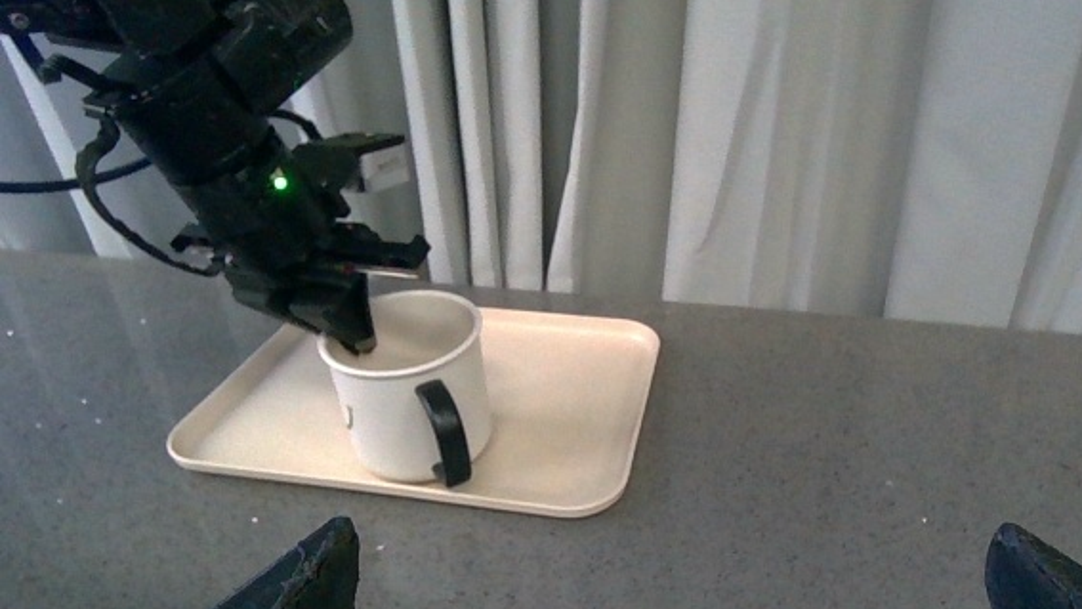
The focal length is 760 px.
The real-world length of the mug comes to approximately 4.8 inches.
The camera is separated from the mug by 16.6 inches.
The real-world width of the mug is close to 3.4 inches.
